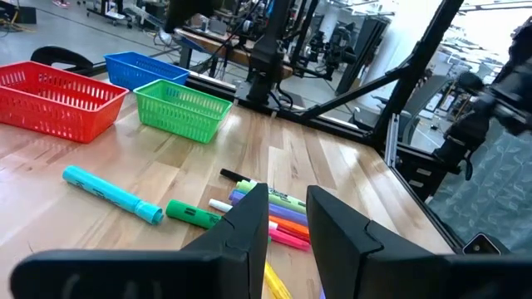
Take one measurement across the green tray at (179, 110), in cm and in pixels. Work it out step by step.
Physical size ≈ 14.4 cm
Edges: (136, 96), (219, 123)
Size in pixels = √((219 - 136)² + (123 - 96)²) = 87 px
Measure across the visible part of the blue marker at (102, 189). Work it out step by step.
Physical size ≈ 12.5 cm
Edges: (64, 170), (161, 219)
Size in pixels = √((161 - 64)² + (219 - 170)²) = 109 px
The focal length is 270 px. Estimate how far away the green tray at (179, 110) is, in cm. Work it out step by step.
Distance = focal length · physical size / size in pixels = 270 · 14.4 / 87 = 44.7 cm
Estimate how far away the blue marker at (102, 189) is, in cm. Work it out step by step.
Distance = focal length · physical size / size in pixels = 270 · 12.5 / 109 = 31.0 cm
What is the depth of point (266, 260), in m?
0.306
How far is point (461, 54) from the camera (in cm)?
322.0
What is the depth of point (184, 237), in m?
0.298
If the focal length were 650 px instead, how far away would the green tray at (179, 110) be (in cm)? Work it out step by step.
Distance = focal length · physical size / size in pixels = 650 · 14.4 / 87 = 107.6 cm
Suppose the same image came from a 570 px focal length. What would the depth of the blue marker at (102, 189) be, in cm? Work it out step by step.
Distance = focal length · physical size / size in pixels = 570 · 12.5 / 109 = 65.4 cm
